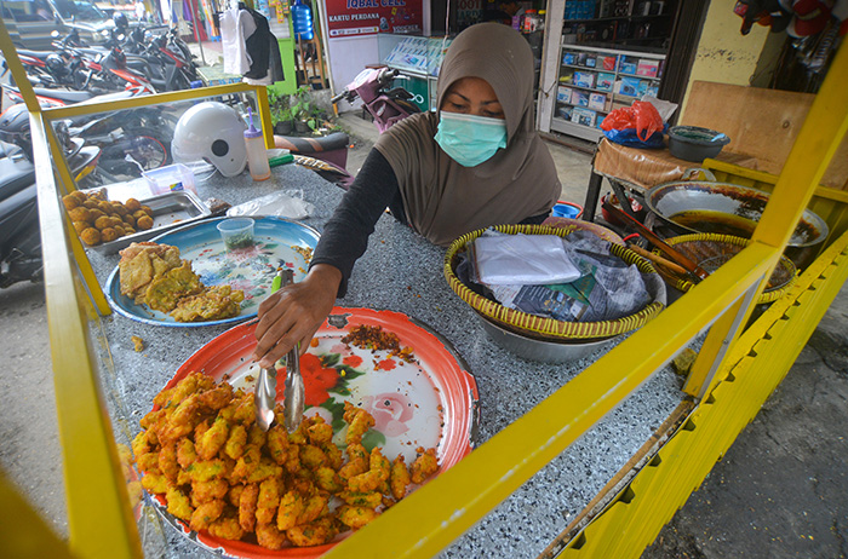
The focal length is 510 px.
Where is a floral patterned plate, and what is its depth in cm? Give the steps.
Position in the image: (227, 265)
Endpoints: (108, 299), (319, 236)
Span in the image = √((319 − 108)² + (299 − 236)²) = 220 px
Real span ≈ 51.5 cm
Distance = focal length × real span / span in the image = 510 × 51.5 / 220 = 119.4 cm
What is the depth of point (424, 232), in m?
1.26
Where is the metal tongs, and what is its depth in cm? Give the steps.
Position in the image: (291, 380)
Endpoints: (286, 270), (286, 430)
Span in the image = 430 − 270 = 160 px
Real span ≈ 22.2 cm
Distance = focal length × real span / span in the image = 510 × 22.2 / 160 = 70.8 cm
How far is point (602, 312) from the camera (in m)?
0.76
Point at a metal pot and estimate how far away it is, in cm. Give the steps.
Position in the image: (729, 214)
Endpoints: (647, 192), (824, 238)
Span in the image = √((824 − 647)² + (238 − 192)²) = 183 px
Real span ≈ 45.2 cm
Distance = focal length × real span / span in the image = 510 × 45.2 / 183 = 126.0 cm
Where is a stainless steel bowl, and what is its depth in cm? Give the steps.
Position in the image: (543, 346)
Endpoints: (490, 336), (609, 347)
Span in the image = √((609 − 490)² + (347 − 336)²) = 120 px
Real span ≈ 18.8 cm
Distance = focal length × real span / span in the image = 510 × 18.8 / 120 = 79.9 cm
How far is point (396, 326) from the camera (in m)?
0.91
